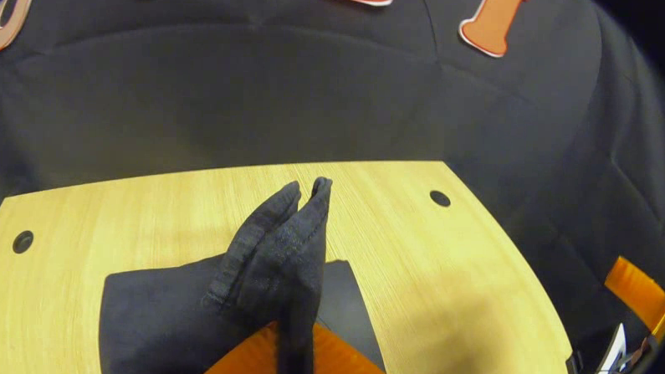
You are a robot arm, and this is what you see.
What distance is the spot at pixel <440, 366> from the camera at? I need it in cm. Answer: The spot at pixel <440, 366> is at a depth of 27 cm.
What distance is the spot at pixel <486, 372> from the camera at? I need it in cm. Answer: The spot at pixel <486, 372> is at a depth of 26 cm.
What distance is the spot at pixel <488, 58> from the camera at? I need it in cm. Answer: The spot at pixel <488, 58> is at a depth of 46 cm.
